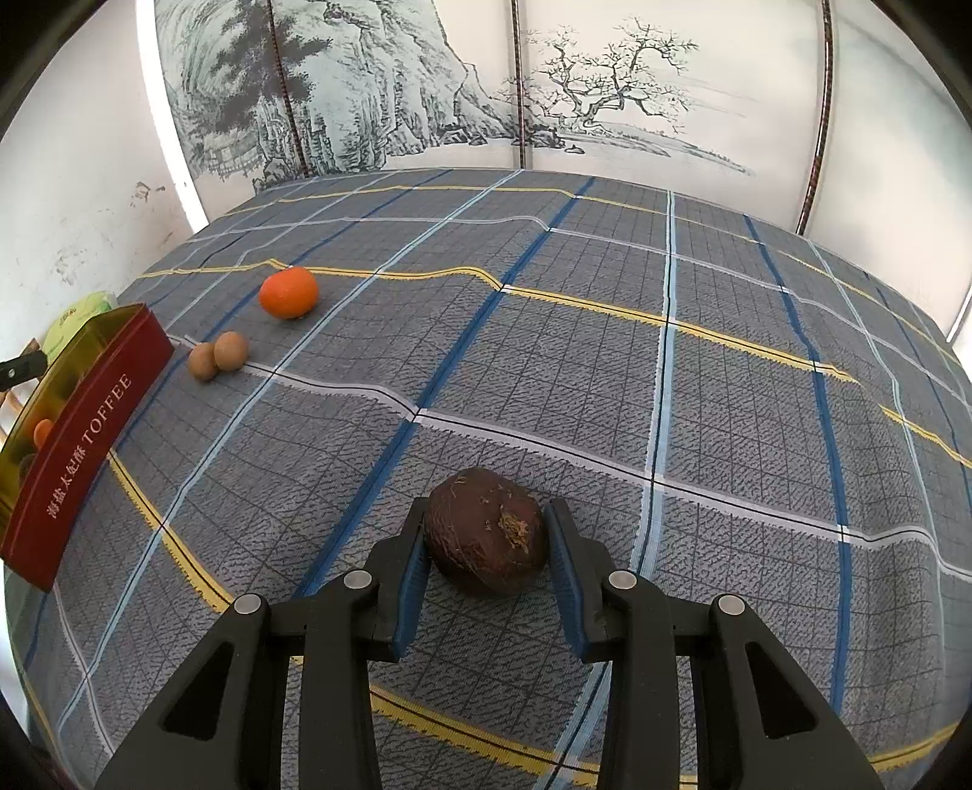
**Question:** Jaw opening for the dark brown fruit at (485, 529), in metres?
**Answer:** Around 0.035 m

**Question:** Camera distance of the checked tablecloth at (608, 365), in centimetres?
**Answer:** Around 17.7 cm

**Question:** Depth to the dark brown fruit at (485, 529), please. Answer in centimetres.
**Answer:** Around 9.7 cm

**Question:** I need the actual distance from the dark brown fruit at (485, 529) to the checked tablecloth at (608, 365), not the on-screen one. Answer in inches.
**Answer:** Around 4.5 in

